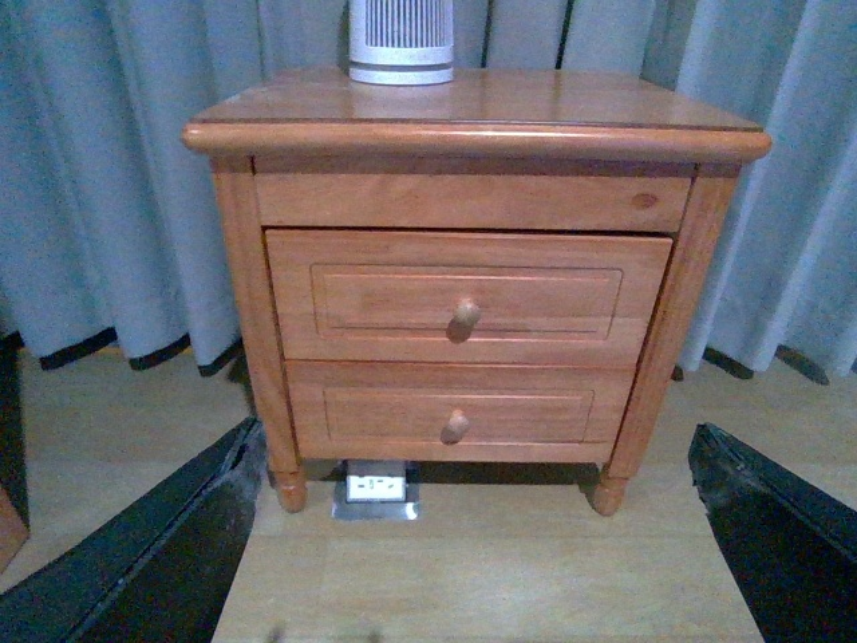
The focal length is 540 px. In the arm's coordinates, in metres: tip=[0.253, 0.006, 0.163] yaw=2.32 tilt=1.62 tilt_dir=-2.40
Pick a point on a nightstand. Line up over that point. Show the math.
Nightstand: at (469, 138)
Spot straight below the gripper: below the image
Gap right in the image ≈ 0.023 m
Gap up in the image ≈ 0.333 m
Image right, in the arm's axes = (cos(yaw), sin(yaw)) = (cos(2.32), sin(2.32)) = (-0.681, 0.732)
Image up, in the arm's axes = (-sin(yaw), cos(yaw)) = (-0.732, -0.681)
Move = gap right * image right + gap up * image up = 0.023 * (-0.681, 0.732) + 0.333 * (-0.732, -0.681) = (-0.259, -0.210) m
New position = tip + move = (0.253, 0.006) + (-0.259, -0.210) = (-0.006, -0.204) m
Distance to move = sqrt((-0.259)^2 + (-0.210)^2) = 0.333 m
Lined up already (within 0.02 m)? 0.333 >= 0.02, so no
